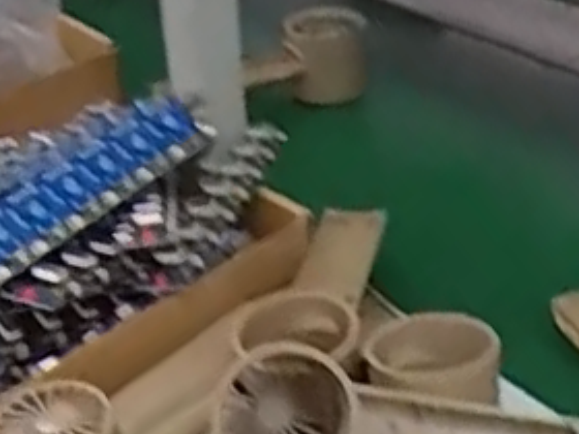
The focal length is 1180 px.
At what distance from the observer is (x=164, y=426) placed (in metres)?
0.512

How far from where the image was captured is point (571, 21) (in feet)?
3.055

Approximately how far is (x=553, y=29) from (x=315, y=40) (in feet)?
0.628

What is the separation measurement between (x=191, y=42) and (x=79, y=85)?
0.172m

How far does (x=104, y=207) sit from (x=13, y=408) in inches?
4.52

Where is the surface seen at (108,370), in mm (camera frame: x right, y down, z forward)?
(-88, 75, 567)

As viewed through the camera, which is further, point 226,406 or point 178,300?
point 178,300

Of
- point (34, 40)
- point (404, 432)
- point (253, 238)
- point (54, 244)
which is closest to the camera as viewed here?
point (404, 432)

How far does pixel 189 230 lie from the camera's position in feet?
1.933

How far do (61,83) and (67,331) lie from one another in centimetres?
25.6

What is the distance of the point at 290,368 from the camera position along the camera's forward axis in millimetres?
509

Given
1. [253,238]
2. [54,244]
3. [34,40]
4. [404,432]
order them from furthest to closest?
[34,40] > [253,238] > [54,244] > [404,432]

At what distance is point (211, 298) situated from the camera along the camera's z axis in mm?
585

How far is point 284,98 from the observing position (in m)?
0.871

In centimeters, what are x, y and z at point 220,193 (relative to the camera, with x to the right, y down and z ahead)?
(-3.7, -1.3, 62.8)

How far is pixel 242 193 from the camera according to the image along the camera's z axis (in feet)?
2.068

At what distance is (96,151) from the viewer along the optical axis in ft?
1.911

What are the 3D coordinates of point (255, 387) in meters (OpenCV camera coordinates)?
(-0.015, 0.075, 0.518)

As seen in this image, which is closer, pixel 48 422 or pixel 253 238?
pixel 48 422

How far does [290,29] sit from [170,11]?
219 millimetres

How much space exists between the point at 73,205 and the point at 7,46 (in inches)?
12.92

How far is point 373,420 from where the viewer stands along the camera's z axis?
48.3 cm

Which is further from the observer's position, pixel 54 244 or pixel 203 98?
pixel 203 98
